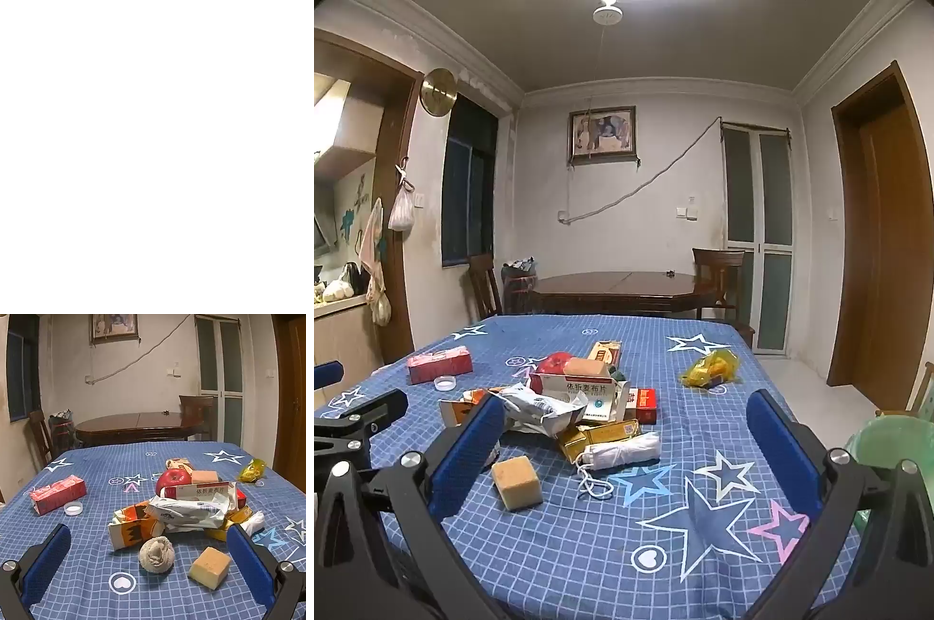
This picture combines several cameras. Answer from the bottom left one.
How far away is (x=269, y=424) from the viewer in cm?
200.5

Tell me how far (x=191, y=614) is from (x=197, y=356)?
8.249 ft

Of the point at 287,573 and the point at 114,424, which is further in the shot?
the point at 114,424

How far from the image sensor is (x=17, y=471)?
146.9cm

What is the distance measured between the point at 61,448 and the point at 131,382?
3.777 feet

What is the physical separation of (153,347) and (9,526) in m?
2.36

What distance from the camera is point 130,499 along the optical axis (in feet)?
1.39

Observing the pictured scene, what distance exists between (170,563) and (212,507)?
0.10 meters

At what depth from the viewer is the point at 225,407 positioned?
7.825 ft

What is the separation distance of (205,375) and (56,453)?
2057 millimetres

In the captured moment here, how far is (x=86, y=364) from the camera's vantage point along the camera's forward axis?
2.07 metres

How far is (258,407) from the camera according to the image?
2.19 meters

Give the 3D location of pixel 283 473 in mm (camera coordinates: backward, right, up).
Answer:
(-1980, 1602, -73)

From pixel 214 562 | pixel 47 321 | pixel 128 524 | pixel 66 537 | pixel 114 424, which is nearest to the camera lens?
pixel 66 537

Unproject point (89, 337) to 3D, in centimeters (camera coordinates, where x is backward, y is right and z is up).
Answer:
(-194.2, -78.4, 163.4)

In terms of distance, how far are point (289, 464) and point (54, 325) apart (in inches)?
137.93

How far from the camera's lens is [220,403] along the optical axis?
2.37 metres

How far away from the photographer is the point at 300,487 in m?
1.71

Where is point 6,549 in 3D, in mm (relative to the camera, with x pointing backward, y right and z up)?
(-252, -265, -149)

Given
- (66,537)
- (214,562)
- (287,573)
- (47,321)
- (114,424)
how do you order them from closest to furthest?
(287,573) < (66,537) < (214,562) < (114,424) < (47,321)

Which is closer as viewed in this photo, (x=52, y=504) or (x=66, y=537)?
(x=66, y=537)

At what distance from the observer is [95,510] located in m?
0.39

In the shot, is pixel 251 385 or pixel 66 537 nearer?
pixel 66 537
